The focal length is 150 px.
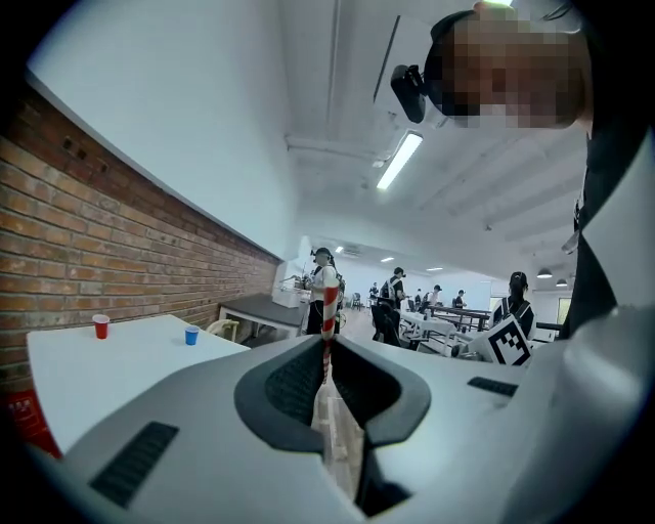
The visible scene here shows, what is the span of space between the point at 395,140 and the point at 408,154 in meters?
0.247

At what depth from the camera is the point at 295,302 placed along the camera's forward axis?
205.3cm

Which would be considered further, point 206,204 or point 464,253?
point 464,253

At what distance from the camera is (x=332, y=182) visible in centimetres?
309.3

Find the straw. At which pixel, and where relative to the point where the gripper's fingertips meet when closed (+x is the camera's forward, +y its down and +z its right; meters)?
(331,318), offset (-0.015, -0.016, -0.005)

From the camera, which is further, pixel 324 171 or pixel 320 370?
pixel 324 171

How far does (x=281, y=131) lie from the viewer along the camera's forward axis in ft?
5.022

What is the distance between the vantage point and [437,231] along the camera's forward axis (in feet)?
11.701

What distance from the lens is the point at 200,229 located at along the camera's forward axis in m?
0.946

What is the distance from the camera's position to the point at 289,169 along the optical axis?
2193mm

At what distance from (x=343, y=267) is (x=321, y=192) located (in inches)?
93.87

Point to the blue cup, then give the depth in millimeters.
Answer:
[190, 335], 538 millimeters

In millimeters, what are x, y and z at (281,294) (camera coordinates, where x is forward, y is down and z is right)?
(2037, 467, -609)

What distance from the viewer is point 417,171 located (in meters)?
2.445

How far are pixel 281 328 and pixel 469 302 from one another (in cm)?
533.5

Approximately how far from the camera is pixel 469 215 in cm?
341.1

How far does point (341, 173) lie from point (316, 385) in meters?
3.204

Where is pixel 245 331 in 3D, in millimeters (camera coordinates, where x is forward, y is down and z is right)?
(2093, 1089, -1248)

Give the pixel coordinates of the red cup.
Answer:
(101, 325)

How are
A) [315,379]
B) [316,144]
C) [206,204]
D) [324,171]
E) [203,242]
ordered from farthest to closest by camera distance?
[324,171] > [316,144] > [203,242] > [206,204] > [315,379]
